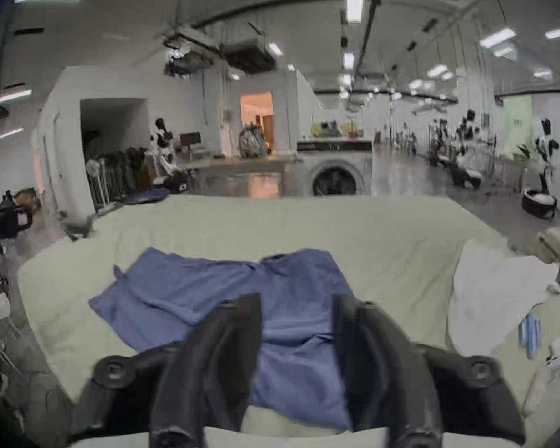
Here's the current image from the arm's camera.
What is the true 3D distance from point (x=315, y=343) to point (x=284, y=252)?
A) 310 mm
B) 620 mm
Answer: A
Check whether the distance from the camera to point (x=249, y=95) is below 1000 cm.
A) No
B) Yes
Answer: B
